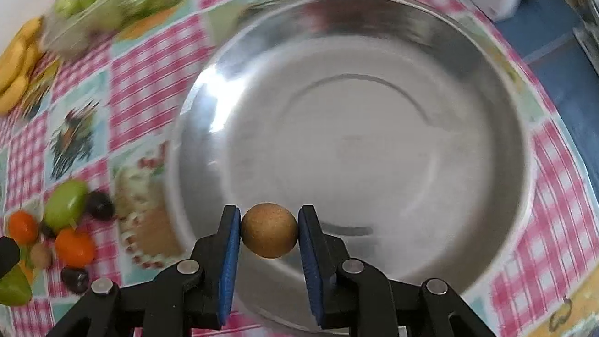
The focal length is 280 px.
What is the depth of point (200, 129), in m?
0.194
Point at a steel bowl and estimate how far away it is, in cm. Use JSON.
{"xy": [362, 107], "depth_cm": 19.0}
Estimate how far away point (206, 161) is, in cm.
19.2
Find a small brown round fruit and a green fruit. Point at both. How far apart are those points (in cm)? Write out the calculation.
Small brown round fruit: at (268, 224), depth ≈ 11.2 cm
Green fruit: at (67, 202), depth ≈ 19.6 cm
Difference in the image plane ≈ 17.4 cm
Depth difference = 19.6 - 11.2 = 8.4 cm
Total distance = sqrt(difference in the image plane^2 + depth difference^2) = sqrt(17.4^2 + 8.4^2) = 19.3 cm
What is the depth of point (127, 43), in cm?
29.6
